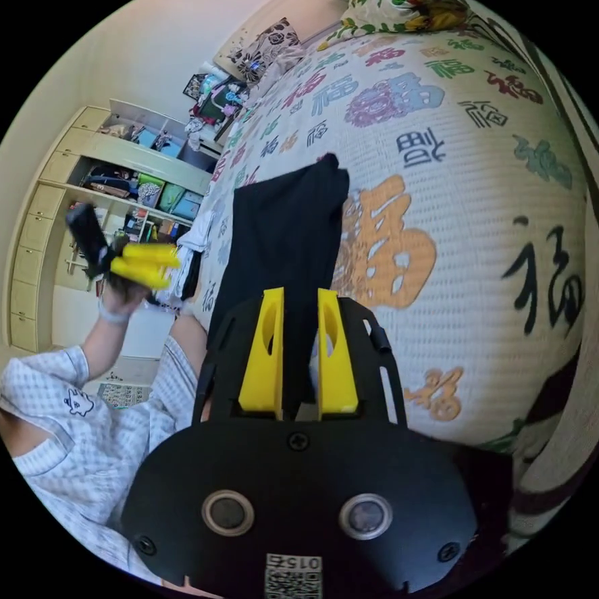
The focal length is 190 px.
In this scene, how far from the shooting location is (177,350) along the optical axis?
0.476 metres

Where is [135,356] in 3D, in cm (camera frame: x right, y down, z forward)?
(-251.5, 88.4, 217.8)

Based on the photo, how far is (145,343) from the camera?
2.301 metres

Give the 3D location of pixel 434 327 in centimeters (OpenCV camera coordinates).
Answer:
(12.2, 2.5, 14.5)

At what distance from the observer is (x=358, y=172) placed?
227 millimetres

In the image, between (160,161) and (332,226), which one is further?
(160,161)

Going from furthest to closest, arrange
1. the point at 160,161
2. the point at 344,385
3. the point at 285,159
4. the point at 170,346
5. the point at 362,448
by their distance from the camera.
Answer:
the point at 160,161
the point at 170,346
the point at 285,159
the point at 344,385
the point at 362,448

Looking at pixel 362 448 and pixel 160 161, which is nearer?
pixel 362 448

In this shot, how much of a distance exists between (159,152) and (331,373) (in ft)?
10.674

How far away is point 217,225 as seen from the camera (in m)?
0.610

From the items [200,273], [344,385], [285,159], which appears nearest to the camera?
[344,385]

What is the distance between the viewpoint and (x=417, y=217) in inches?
6.59

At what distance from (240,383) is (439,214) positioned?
221mm

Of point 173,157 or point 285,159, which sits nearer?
point 285,159

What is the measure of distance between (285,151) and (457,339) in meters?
0.487

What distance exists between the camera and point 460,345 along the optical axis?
4.96 inches

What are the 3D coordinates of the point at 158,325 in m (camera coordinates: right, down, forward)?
(-2.180, 0.406, 2.437)

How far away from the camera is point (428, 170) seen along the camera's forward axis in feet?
0.519

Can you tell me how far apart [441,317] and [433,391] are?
0.221 feet

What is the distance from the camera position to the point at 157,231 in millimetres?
2119

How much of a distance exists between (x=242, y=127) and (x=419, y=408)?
4.594ft

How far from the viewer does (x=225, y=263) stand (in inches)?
19.46

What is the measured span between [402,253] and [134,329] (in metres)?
3.280
